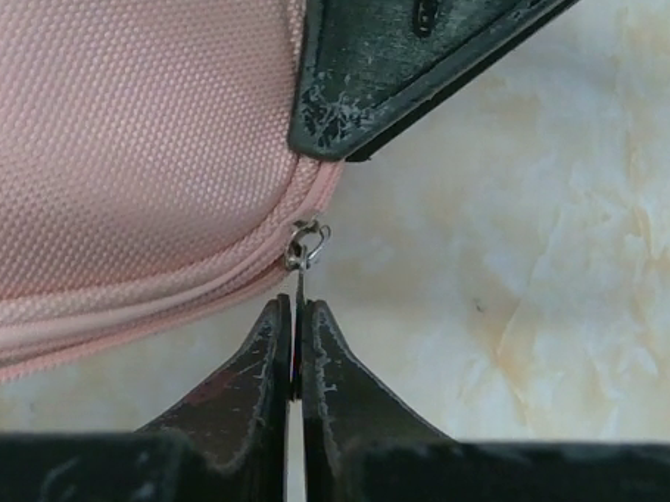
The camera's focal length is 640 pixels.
what is distance of pixel 283,25 to the camera
Answer in cm. Just the number.
Answer:
13.0
For the log: distance between pixel 233,329 and pixel 407,460, in cm? Just the number.
Answer:
19.4
Judging from the image, how far is pixel 161,340 from pixel 290,134, in cm? Just the number.
Answer:
10.9
Can you estimate how far pixel 283,25 is from pixel 572,415, in cm? Just the number.
Answer:
23.2
Work out how far pixel 407,460 is from the camera's viewpoint. Answer in cm. Just the number.
Answer:
3.4
Please report the distance between the lens and pixel 161,340. Answer in cm. Just the number.
Answer:
21.4
